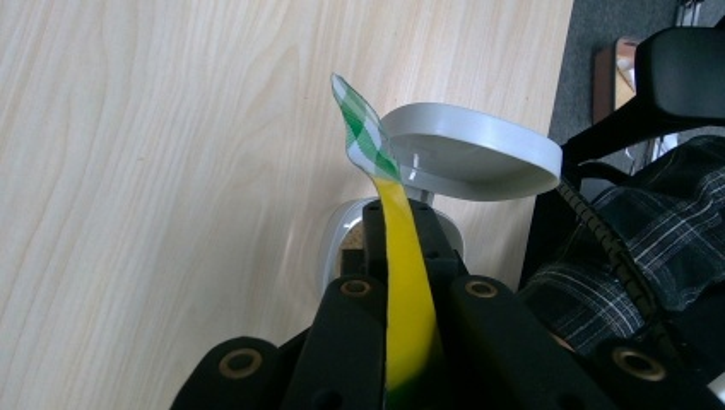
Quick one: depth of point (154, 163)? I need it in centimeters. 26.6
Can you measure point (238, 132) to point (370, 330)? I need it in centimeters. 25.0
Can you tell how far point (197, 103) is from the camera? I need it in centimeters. 27.4
